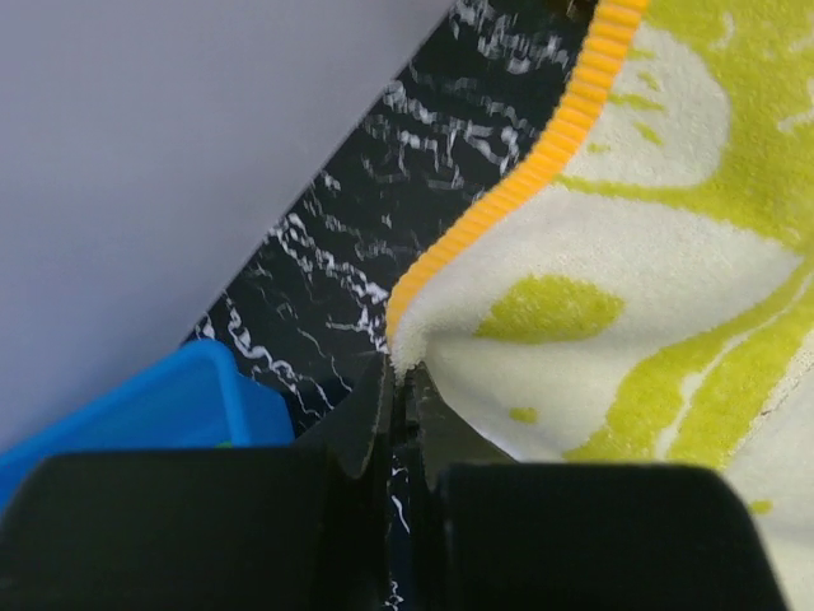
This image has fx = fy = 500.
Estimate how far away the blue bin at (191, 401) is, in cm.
53.8
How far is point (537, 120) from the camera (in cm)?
52.1
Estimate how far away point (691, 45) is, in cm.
13.5
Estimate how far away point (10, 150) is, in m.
0.393
